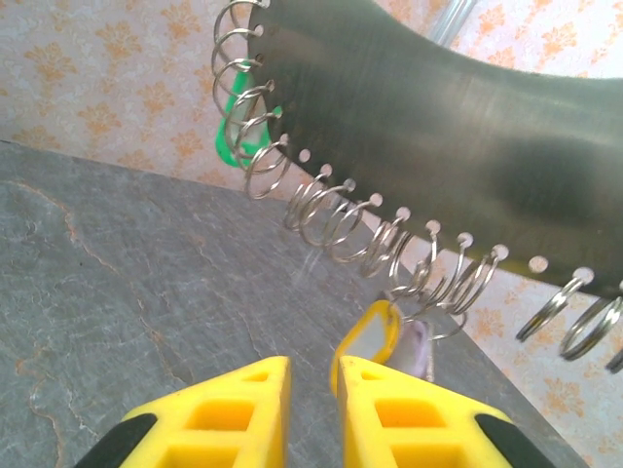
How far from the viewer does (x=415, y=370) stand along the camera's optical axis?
0.274 ft

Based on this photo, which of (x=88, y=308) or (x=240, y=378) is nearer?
(x=240, y=378)

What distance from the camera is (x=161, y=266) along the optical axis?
17.05 inches

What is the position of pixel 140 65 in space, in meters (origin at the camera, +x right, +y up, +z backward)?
(-0.265, 0.250, -0.572)

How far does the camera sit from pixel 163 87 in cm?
60.6

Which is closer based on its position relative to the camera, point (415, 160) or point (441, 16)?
point (415, 160)

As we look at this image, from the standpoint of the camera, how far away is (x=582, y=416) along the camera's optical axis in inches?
20.71

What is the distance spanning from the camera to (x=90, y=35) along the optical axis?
1.713 ft

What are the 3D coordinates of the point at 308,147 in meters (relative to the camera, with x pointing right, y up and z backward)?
(-0.002, 0.027, -0.125)

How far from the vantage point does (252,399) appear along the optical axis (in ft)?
0.23

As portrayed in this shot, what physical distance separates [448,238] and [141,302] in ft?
1.14

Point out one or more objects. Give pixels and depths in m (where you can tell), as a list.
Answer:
- green-tagged key [231, 132]
- yellow-tagged key [372, 335]: 0.092 m

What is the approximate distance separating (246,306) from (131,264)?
13.5cm

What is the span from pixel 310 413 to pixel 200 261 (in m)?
0.22

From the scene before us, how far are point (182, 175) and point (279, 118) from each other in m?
0.63

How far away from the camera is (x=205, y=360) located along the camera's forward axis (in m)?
0.36

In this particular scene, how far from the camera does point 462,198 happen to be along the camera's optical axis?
0.10 m

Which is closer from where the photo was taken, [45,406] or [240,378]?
[240,378]
